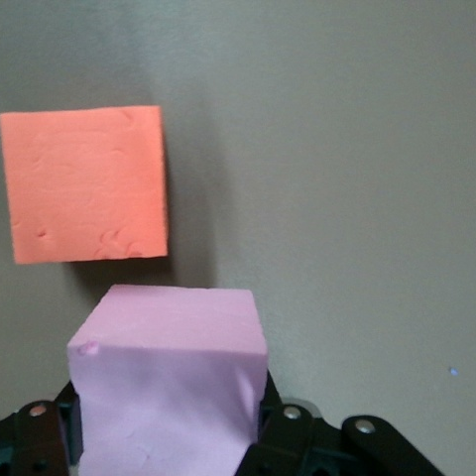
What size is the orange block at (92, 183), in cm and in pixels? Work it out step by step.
Physical span ≈ 6.1 cm
Endpoints: (7, 188), (164, 180)
Span in the image = √((164 - 7)² + (188 - 180)²) = 157 px
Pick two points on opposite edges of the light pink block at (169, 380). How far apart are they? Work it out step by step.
Physical span ≈ 6.0 cm
Endpoints: (72, 380), (265, 380)
Span in the image = 265 - 72 = 193 px
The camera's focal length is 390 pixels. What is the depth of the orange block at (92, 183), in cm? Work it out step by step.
Distance from the camera = focal length · physical span / span in the image = 390 · 6.1 / 157 = 15.2 cm
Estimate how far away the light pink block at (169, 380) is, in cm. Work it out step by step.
Distance from the camera = focal length · physical span / span in the image = 390 · 6.0 / 193 = 12.1 cm
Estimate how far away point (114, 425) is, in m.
0.12
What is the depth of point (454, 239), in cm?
22.8
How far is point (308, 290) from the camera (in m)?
0.23
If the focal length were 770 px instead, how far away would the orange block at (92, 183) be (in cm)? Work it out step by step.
Distance from the camera = focal length · physical span / span in the image = 770 · 6.1 / 157 = 29.9 cm
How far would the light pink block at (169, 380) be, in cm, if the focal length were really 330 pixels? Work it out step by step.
Distance from the camera = focal length · physical span / span in the image = 330 · 6.0 / 193 = 10.3 cm
